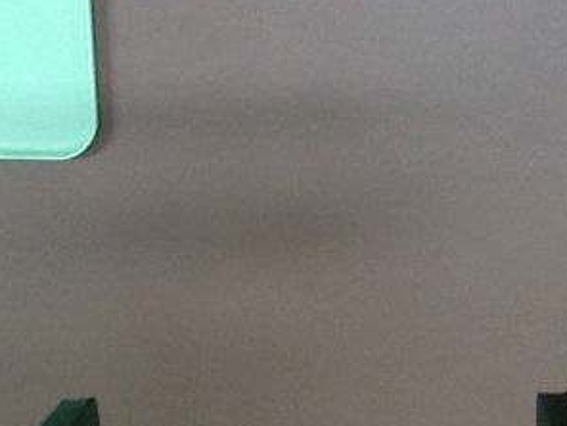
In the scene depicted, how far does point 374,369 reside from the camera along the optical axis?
2.208 ft

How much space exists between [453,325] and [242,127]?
0.820 ft

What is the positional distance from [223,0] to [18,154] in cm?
22.5

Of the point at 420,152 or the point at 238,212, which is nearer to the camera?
the point at 420,152

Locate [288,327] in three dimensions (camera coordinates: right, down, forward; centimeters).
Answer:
(0.6, 10.0, 67.5)

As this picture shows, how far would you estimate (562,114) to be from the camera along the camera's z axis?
0.58 meters

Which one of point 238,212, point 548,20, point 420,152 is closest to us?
point 548,20

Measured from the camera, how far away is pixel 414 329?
655 millimetres

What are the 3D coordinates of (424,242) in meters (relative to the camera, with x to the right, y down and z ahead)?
(0.121, 0.025, 0.631)

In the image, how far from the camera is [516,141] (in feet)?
1.94

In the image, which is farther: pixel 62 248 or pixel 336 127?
pixel 62 248

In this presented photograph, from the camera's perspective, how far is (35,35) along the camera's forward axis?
0.63 meters

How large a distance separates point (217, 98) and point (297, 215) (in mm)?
120

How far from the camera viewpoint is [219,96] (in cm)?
62.5

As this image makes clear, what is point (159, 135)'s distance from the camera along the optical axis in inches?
25.35

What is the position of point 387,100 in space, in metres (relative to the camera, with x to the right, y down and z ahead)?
(0.086, -0.092, 0.602)

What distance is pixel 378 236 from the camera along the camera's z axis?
63.7 centimetres

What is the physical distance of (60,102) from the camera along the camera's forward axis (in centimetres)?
64.6

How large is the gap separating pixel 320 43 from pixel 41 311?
354 millimetres

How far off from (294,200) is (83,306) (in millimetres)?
219

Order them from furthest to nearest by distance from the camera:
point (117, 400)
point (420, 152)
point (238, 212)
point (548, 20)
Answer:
point (117, 400) → point (238, 212) → point (420, 152) → point (548, 20)

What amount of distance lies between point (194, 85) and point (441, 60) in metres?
0.21

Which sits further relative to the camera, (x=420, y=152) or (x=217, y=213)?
(x=217, y=213)
